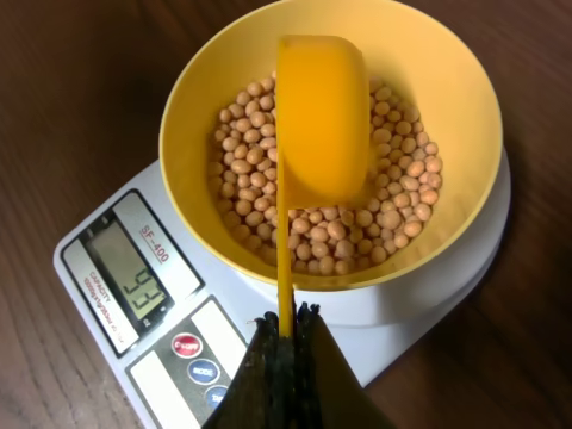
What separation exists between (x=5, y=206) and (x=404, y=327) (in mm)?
239

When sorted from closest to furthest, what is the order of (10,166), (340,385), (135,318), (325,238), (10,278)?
(340,385) → (325,238) → (135,318) → (10,278) → (10,166)

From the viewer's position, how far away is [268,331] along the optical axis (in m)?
0.091

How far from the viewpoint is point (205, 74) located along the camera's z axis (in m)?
0.156

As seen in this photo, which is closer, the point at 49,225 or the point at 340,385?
the point at 340,385

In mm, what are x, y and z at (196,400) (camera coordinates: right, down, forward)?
(-40, 83, 172)

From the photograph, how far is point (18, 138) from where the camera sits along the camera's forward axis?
24.8 centimetres

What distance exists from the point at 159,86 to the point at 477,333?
0.766ft

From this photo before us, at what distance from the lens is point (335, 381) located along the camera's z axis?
2.54 inches

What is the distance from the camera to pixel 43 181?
0.236 meters

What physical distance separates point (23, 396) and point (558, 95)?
336mm

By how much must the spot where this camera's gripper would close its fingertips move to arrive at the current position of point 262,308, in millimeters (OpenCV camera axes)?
(-9, 8, 82)

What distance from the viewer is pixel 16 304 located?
0.213m

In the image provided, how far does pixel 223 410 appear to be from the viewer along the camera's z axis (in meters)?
0.064

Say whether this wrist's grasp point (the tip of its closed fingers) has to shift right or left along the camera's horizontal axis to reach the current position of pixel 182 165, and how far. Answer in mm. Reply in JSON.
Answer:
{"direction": "left", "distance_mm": 37}

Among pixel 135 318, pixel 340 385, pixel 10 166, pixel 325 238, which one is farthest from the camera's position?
pixel 10 166

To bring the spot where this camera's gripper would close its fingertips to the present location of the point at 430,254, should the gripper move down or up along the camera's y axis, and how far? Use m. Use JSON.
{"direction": "up", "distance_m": 0.022}

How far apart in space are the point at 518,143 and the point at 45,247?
276 mm

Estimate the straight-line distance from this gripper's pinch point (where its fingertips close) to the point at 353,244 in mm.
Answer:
70

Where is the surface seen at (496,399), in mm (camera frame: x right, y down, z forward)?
(96, 85, 177)

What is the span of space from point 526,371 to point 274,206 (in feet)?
0.459

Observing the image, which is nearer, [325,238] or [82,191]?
[325,238]

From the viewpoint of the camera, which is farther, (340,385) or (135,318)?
(135,318)

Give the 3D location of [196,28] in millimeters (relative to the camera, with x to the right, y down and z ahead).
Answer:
(-62, -128, 263)

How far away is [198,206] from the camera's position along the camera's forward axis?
14.5 centimetres

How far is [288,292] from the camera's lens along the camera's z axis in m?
0.095

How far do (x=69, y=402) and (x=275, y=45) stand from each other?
200mm
